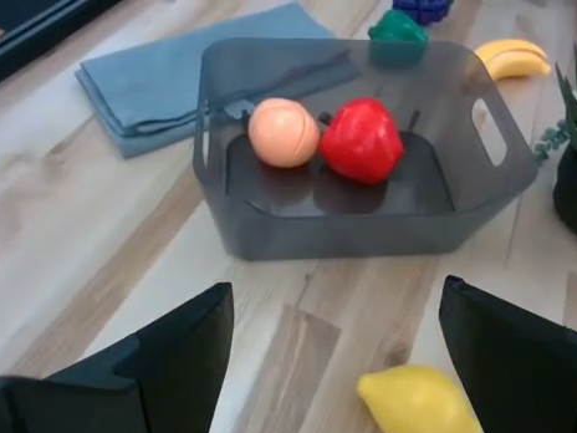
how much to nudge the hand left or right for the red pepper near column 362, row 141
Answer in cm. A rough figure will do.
3 cm to the right.
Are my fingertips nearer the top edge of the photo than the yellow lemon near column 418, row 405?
Yes.
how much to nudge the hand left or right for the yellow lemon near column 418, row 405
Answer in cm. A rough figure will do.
5 cm to the right.
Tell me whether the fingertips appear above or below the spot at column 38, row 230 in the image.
Below.
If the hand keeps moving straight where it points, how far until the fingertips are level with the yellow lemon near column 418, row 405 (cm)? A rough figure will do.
~6 cm.
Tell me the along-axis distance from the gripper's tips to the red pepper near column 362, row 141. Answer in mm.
~186 mm.
